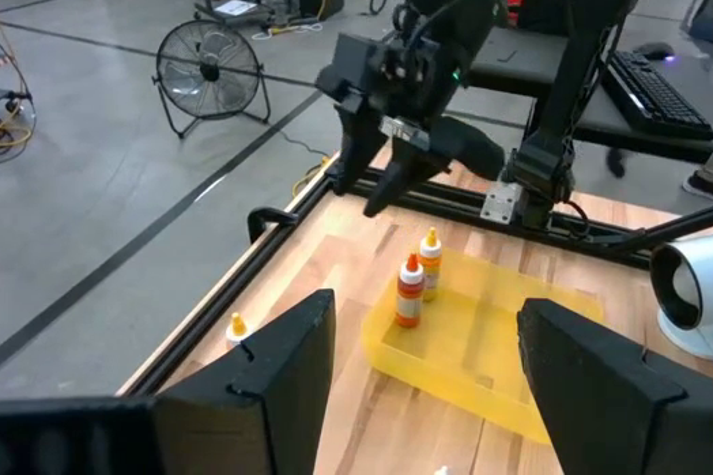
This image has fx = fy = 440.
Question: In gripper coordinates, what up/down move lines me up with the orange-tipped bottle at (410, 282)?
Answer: Down: 18.1 cm.

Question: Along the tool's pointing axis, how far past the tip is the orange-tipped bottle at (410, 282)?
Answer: Approximately 38.4 cm.

